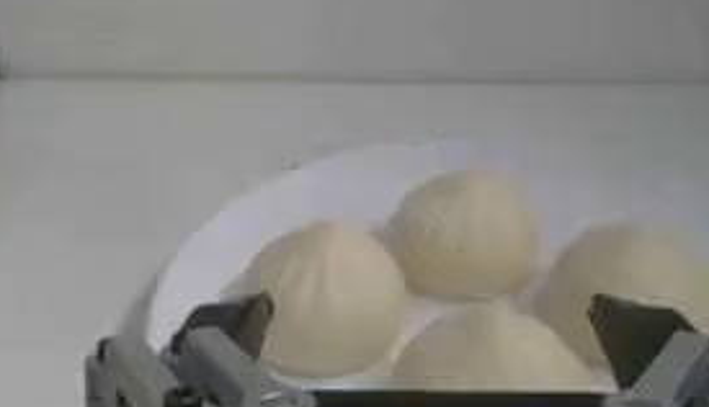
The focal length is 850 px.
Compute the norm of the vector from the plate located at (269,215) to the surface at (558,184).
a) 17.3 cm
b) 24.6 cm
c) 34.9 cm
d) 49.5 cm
a

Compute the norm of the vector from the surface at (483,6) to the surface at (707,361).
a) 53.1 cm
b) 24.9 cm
a

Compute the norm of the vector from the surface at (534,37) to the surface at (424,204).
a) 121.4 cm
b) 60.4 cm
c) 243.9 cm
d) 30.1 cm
d

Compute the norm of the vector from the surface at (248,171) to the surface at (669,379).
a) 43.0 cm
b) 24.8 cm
a

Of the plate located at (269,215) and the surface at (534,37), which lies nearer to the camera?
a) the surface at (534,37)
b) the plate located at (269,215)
b

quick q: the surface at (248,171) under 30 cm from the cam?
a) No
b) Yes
a

